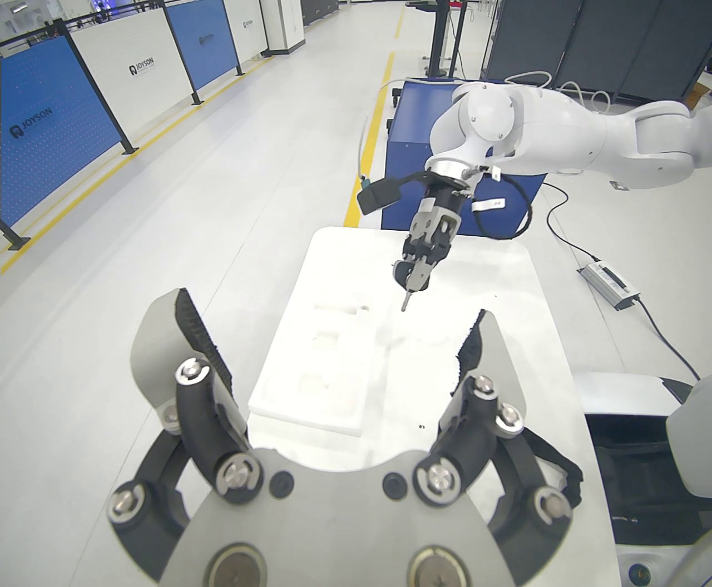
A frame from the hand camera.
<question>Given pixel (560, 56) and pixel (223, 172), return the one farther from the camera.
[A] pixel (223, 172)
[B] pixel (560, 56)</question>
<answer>B</answer>
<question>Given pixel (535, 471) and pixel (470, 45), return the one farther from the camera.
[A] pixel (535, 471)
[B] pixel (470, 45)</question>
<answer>B</answer>
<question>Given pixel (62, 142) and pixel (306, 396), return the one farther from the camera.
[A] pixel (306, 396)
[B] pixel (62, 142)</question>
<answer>B</answer>
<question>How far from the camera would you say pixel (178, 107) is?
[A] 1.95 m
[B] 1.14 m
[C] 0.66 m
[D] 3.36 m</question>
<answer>D</answer>
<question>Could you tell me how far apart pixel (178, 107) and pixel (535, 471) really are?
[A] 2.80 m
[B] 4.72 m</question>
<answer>B</answer>
